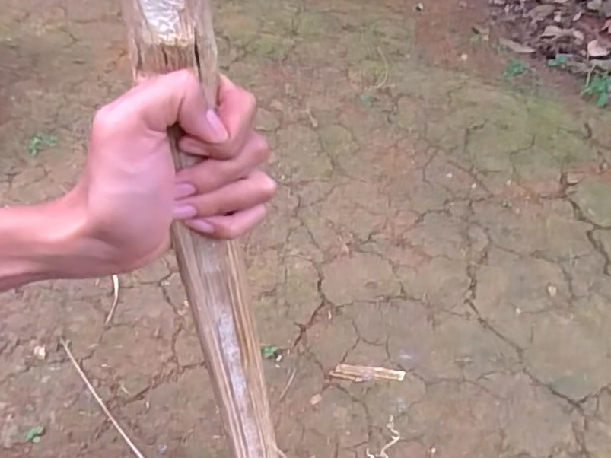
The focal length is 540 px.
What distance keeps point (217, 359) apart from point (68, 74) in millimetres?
1047

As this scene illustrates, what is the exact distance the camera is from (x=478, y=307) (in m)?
0.800

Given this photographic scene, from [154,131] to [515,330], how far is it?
2.236 ft

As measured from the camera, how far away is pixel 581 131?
1.141 m

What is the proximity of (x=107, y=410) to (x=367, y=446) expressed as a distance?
318 millimetres

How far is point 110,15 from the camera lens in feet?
4.443

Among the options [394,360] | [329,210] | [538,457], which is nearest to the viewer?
[538,457]

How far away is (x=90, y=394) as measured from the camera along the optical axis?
0.672 metres

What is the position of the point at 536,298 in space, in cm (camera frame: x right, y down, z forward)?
(35.6, 10.7, 81.6)

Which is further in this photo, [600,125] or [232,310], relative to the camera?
[600,125]

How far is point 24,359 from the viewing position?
2.298 ft

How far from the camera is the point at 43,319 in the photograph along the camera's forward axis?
742mm

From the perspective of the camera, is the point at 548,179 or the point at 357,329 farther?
the point at 548,179

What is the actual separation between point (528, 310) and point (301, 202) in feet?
1.348

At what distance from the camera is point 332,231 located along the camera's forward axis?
35.72 inches

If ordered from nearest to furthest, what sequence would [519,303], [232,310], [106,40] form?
[232,310]
[519,303]
[106,40]

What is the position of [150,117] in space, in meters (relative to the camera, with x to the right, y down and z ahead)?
(-0.062, -0.045, 0.220)

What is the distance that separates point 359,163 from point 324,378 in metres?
0.468

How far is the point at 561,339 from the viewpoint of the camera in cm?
75.8

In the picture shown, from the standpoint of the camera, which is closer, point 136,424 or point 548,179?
point 136,424

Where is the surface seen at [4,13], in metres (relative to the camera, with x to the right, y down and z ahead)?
(-0.722, -0.517, 1.332)

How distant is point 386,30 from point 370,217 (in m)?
0.700

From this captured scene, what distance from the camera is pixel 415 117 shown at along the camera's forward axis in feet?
3.746
